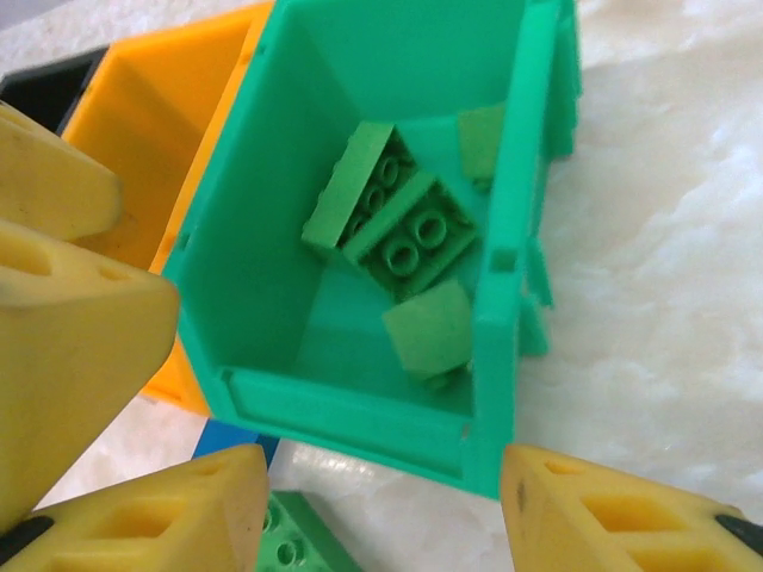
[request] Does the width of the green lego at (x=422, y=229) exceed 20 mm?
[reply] yep
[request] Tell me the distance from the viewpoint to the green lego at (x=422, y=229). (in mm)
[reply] 195
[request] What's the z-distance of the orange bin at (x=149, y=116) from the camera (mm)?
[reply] 272
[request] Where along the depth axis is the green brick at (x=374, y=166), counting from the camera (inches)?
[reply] 8.1
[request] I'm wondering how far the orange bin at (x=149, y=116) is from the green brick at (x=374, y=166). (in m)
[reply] 0.156
